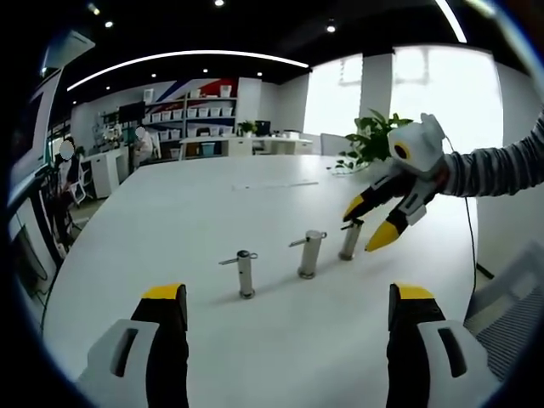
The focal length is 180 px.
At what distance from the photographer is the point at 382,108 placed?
2.24 meters

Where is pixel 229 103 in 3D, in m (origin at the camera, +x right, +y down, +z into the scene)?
(-1.570, -3.086, 4.497)

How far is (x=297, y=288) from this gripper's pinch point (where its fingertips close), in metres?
0.10

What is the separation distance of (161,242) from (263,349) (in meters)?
0.23

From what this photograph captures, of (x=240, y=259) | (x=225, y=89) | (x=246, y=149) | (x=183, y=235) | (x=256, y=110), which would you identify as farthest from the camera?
(x=256, y=110)

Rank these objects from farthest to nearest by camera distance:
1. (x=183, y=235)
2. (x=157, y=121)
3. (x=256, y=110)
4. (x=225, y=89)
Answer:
(x=256, y=110)
(x=225, y=89)
(x=157, y=121)
(x=183, y=235)

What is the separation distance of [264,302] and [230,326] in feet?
0.16

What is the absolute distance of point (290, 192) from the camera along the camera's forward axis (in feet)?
1.71

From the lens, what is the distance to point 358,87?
106.50 inches

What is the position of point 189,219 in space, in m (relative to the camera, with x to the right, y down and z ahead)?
(-0.190, 0.023, 0.329)

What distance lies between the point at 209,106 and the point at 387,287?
18.248ft

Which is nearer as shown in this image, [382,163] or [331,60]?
[382,163]

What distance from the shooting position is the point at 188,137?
165.23 inches

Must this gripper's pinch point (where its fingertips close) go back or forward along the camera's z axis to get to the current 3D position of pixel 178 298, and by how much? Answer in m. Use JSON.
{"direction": "back", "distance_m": 0.040}

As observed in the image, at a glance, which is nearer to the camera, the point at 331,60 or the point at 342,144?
the point at 342,144

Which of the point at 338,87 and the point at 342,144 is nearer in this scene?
the point at 342,144

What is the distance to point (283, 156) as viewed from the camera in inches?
45.31

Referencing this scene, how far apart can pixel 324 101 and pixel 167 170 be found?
4.05 m

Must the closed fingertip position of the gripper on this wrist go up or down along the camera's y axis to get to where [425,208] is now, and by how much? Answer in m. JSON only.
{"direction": "up", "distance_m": 0.058}

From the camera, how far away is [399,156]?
19.9cm

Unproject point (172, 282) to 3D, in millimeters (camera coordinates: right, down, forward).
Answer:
(-140, 95, 184)

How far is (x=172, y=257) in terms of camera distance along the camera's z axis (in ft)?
0.74

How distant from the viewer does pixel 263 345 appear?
133 mm

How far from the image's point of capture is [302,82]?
4195 millimetres

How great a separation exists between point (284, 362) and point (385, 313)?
13.2 centimetres

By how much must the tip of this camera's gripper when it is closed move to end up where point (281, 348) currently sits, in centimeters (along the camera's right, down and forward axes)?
(-0.5, 7.2, 1.6)

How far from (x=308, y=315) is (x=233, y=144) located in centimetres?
289.8
